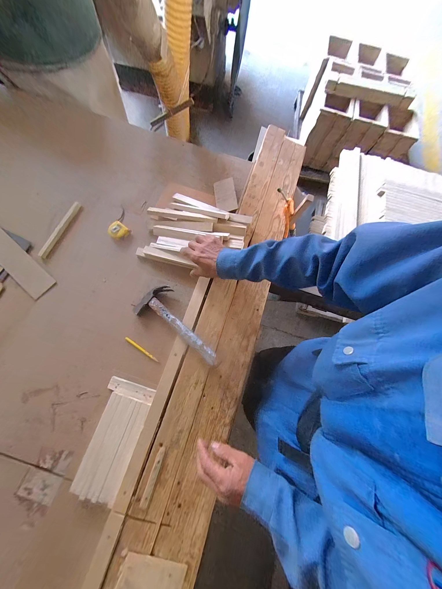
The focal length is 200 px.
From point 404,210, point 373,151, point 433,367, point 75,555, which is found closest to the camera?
point 433,367

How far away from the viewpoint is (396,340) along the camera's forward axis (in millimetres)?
232

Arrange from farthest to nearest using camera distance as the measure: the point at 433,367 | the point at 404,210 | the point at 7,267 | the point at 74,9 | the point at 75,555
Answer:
the point at 404,210
the point at 74,9
the point at 7,267
the point at 75,555
the point at 433,367

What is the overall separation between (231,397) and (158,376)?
0.670 ft

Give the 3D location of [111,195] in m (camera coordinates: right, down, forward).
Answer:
(-0.375, -0.340, 0.681)

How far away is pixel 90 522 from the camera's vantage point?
1.451ft

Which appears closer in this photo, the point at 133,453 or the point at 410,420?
the point at 410,420

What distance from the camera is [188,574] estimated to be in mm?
417

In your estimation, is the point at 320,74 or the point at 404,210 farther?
the point at 320,74

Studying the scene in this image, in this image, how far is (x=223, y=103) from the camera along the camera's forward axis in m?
1.475

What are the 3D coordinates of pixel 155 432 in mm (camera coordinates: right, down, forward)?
(-156, 331, 476)

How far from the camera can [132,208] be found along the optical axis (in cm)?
66.7

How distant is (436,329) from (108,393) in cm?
64.8

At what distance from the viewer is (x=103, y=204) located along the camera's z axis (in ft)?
2.198

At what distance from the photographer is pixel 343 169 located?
1184 mm

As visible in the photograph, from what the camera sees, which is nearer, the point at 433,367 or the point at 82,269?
the point at 433,367

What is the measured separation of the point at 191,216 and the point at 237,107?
1.521m

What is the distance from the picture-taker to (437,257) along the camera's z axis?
0.229 m

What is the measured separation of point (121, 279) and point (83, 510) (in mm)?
558

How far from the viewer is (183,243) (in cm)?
58.4

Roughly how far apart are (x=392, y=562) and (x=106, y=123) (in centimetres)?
110.5

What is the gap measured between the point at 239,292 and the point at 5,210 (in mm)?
786

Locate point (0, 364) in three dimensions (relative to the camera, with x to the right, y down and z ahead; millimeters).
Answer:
(-593, 189, 534)
